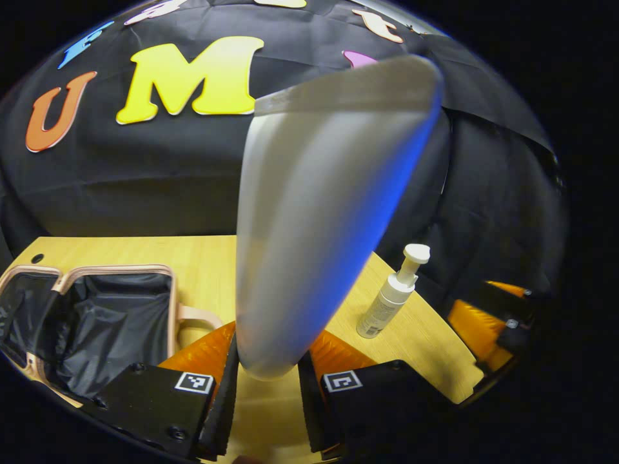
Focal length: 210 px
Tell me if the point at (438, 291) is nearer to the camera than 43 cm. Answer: No.
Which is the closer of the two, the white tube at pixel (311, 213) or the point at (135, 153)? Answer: The white tube at pixel (311, 213).
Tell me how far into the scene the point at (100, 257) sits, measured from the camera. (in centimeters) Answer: 28.7 cm.
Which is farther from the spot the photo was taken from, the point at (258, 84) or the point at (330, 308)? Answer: The point at (258, 84).
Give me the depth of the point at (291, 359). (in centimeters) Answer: 8.7 cm.
